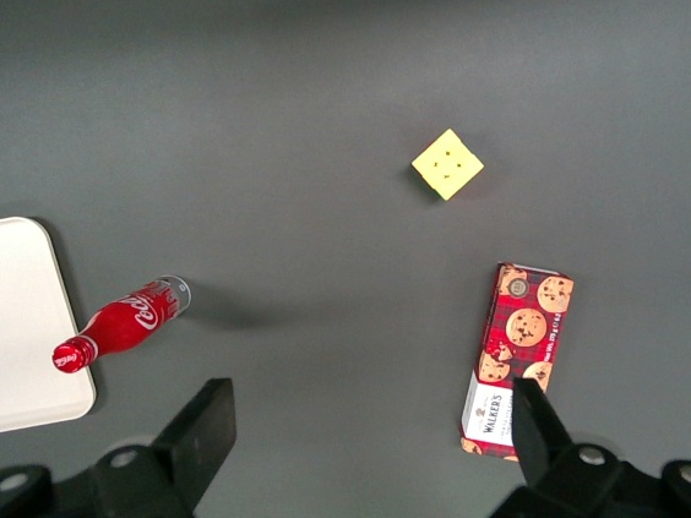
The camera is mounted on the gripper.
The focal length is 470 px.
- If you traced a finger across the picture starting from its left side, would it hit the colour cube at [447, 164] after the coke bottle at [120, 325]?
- yes
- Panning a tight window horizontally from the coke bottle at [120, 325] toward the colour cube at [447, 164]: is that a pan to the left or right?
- right
